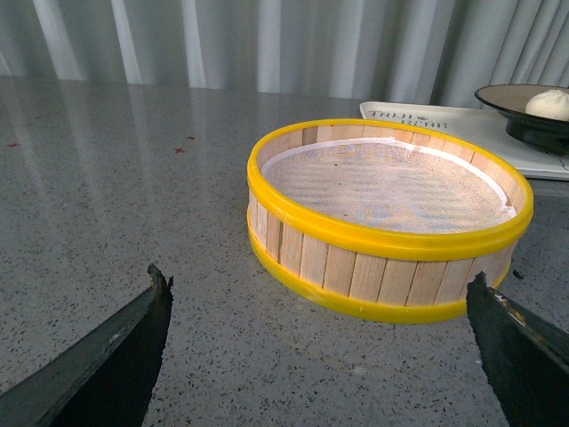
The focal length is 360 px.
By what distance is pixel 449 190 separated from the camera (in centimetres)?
33.4

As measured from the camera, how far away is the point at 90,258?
0.272 meters

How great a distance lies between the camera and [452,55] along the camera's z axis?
0.703 m

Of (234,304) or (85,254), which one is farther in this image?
(85,254)

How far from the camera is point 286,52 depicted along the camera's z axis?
704mm

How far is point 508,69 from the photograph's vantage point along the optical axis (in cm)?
67.4

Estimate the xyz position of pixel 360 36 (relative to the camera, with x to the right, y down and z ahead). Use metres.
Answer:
(0.144, -0.345, 0.666)

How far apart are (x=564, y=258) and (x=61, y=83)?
901 mm

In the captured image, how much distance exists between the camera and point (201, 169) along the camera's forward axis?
1.359 ft

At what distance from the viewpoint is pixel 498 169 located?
0.304 m

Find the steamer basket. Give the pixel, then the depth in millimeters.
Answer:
(391, 241), 200 millimeters

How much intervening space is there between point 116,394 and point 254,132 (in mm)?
488

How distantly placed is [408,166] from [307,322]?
21.9cm

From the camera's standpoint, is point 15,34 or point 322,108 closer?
point 322,108

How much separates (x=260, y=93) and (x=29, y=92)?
447 millimetres

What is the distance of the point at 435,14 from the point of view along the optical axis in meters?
0.635

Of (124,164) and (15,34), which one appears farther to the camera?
(15,34)

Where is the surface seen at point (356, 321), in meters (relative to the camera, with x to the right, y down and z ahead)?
(0.047, 0.067, 0.231)
